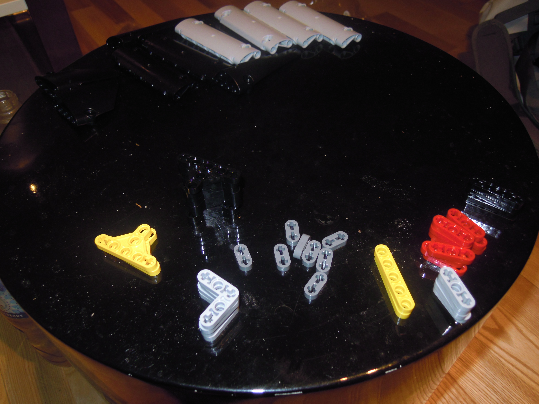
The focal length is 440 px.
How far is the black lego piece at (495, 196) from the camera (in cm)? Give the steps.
Edge pixels: (470, 189), (521, 208)
Physical span ~ 3.2 cm
Apparent span = sqrt((521 - 470)**2 + (208 - 189)**2) = 54 px
Distance from the camera = focal length * physical span / apparent span = 440 * 3.2 / 54 = 26.1 cm
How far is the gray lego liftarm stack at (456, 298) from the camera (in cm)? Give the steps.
Edge pixels: (438, 274), (470, 316)
Physical span ~ 2.6 cm
Apparent span = sqrt((470 - 438)**2 + (316 - 274)**2) = 53 px
Distance from the camera = focal length * physical span / apparent span = 440 * 2.6 / 53 = 21.6 cm
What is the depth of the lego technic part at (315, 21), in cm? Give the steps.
Edge pixels: (283, 4), (357, 42)
Physical span ~ 7.9 cm
Apparent span = sqrt((357 - 283)**2 + (42 - 4)**2) = 83 px
Distance from the camera = focal length * physical span / apparent span = 440 * 7.9 / 83 = 41.9 cm
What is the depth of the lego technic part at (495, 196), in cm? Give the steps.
Edge pixels: (470, 189), (520, 209)
Physical span ~ 3.2 cm
Apparent span = sqrt((520 - 470)**2 + (209 - 189)**2) = 54 px
Distance from the camera = focal length * physical span / apparent span = 440 * 3.2 / 54 = 26.1 cm
